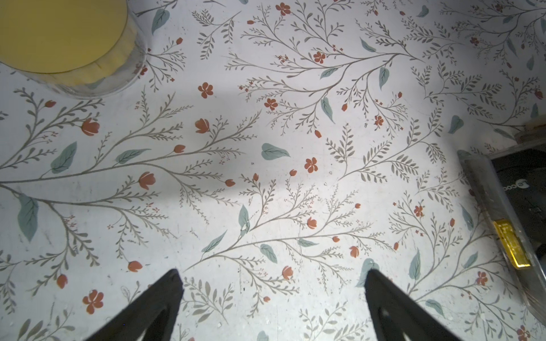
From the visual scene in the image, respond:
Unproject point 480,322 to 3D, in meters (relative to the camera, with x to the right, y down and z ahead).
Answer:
(0.238, 0.164, 0.219)

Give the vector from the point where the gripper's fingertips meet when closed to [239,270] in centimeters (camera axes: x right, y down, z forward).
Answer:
(-3.3, 4.2, 9.3)

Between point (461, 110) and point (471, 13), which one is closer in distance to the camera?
point (461, 110)

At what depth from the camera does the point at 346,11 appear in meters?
0.262

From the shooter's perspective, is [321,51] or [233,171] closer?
[233,171]

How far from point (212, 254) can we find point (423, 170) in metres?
0.264

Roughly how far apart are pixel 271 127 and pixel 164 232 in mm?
148

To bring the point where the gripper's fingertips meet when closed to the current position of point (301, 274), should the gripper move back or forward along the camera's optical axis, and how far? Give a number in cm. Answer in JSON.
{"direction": "forward", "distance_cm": 10.1}

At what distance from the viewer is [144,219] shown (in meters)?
0.182

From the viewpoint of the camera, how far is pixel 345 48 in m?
0.252

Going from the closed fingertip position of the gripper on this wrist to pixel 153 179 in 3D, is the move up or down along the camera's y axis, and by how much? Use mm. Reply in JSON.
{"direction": "up", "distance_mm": 42}

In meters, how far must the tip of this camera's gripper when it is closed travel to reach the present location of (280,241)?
0.105

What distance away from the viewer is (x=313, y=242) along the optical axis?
0.669 ft

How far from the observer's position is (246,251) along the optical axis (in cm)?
19.2

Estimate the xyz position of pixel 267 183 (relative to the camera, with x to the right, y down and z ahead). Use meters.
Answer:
(-0.006, 0.013, 0.207)

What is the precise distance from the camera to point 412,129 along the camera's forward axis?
248 mm

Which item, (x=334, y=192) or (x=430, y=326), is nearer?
(x=430, y=326)

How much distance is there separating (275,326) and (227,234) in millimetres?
95

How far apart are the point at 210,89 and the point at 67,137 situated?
14.1 cm

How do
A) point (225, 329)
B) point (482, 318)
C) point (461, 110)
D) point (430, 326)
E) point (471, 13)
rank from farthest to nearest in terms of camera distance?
1. point (471, 13)
2. point (461, 110)
3. point (482, 318)
4. point (225, 329)
5. point (430, 326)

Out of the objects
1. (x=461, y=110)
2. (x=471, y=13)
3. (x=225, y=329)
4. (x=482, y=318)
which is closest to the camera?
(x=225, y=329)

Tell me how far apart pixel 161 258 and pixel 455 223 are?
334mm

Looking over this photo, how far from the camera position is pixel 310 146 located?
22.2 centimetres

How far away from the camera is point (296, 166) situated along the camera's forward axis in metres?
0.215

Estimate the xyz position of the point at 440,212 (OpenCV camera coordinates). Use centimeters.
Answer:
(20.6, 4.9, 23.4)

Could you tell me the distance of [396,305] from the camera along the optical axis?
0.237ft

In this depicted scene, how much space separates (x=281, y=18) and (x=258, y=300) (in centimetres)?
30.6
